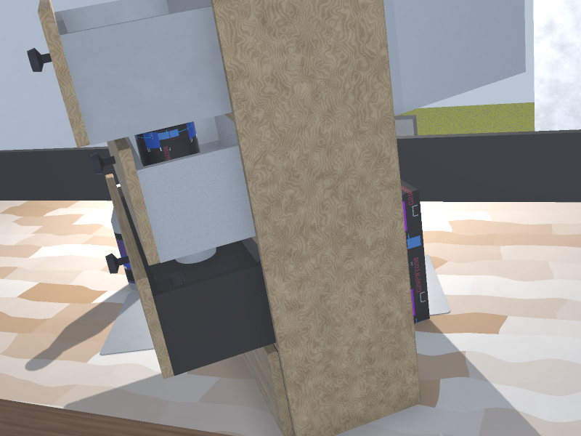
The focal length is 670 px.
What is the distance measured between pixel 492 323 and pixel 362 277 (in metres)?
0.329

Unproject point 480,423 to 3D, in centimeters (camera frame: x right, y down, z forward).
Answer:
(22.8, 24.7, 80.0)

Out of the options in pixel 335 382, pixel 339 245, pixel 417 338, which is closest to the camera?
pixel 339 245

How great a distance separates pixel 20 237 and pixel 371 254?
1142mm

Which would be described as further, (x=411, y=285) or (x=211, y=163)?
(x=411, y=285)

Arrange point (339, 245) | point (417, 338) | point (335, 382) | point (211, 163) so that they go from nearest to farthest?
point (211, 163) < point (339, 245) < point (335, 382) < point (417, 338)

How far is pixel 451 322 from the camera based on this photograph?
3.294 ft

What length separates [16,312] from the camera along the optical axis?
125.2cm

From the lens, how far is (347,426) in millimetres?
820

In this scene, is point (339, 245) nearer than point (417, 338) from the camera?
Yes

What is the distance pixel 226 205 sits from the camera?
0.688 meters

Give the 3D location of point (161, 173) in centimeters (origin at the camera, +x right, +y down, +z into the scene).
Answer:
(-12.7, -4.4, 65.4)

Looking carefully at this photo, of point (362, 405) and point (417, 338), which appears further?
point (417, 338)

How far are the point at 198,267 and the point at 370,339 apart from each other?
29.9 cm

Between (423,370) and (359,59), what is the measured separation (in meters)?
0.454

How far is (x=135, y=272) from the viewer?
0.700m

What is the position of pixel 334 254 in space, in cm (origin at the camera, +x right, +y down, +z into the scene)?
(4.8, 4.0, 73.2)

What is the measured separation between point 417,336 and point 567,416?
248mm

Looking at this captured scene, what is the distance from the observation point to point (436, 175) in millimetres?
1501

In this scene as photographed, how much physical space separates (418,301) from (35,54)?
625 mm

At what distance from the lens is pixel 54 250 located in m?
1.504

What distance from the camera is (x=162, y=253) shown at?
0.682m

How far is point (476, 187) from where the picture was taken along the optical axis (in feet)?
4.853
